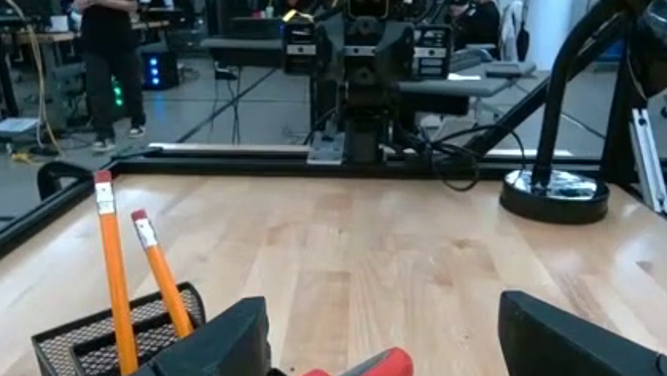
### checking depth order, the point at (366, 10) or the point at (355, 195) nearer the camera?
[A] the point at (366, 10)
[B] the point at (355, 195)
[A]

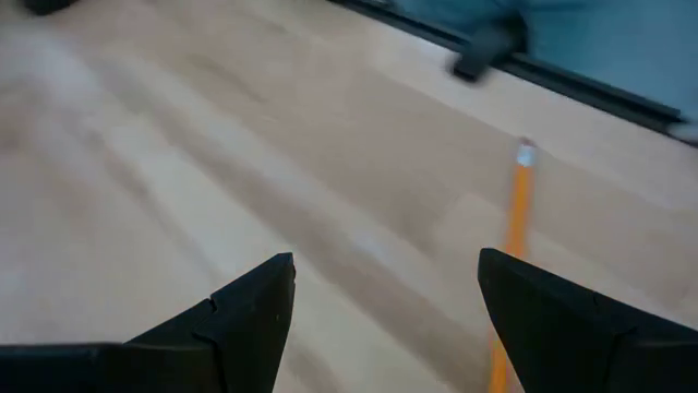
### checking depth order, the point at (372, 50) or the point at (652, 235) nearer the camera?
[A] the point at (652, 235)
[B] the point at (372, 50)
[A]

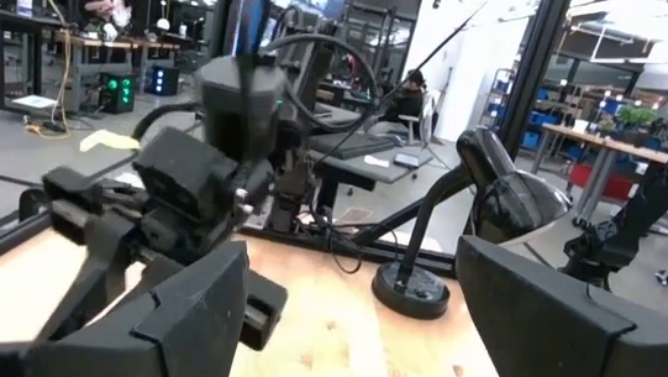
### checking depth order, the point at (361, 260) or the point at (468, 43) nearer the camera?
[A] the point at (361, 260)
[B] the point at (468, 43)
[A]

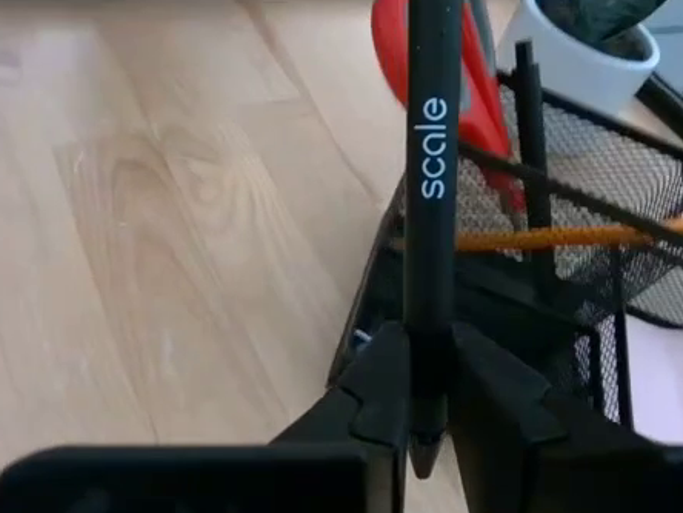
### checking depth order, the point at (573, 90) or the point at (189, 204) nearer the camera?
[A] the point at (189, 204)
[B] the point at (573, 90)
[A]

